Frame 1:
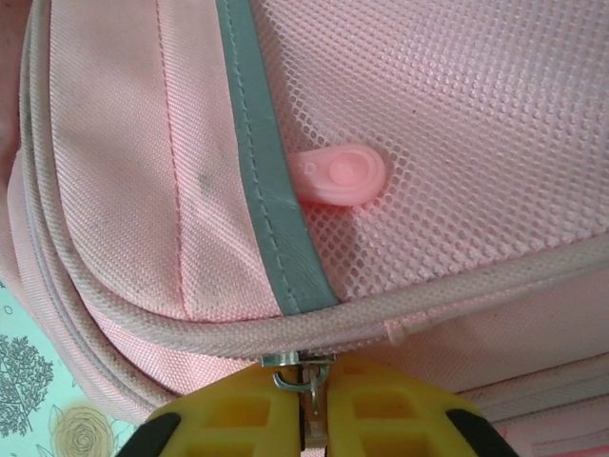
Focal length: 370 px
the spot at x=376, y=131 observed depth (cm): 7.6
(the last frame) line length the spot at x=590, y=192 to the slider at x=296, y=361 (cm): 6.1
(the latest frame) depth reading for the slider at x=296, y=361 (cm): 6.8
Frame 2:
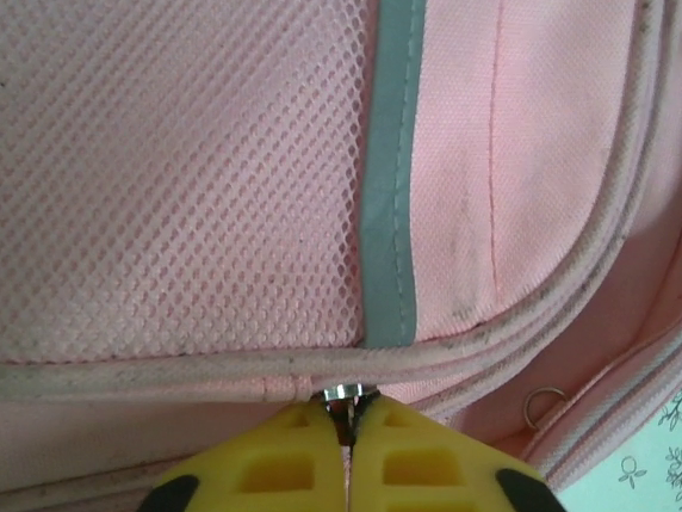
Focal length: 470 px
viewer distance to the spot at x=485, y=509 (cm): 5.7
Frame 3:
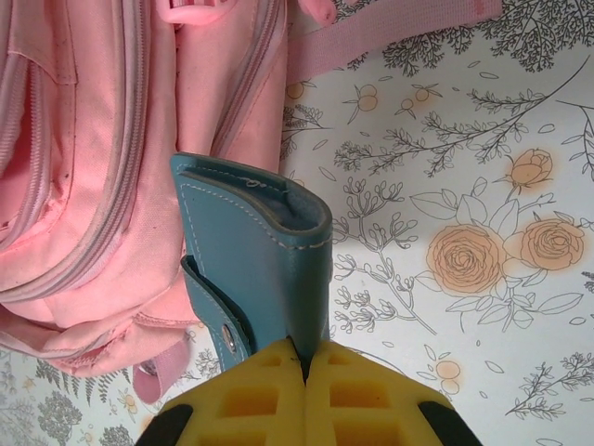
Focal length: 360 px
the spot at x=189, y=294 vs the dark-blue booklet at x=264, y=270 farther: spot at x=189, y=294
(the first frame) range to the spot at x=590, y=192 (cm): 6.5
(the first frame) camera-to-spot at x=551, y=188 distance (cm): 6.7
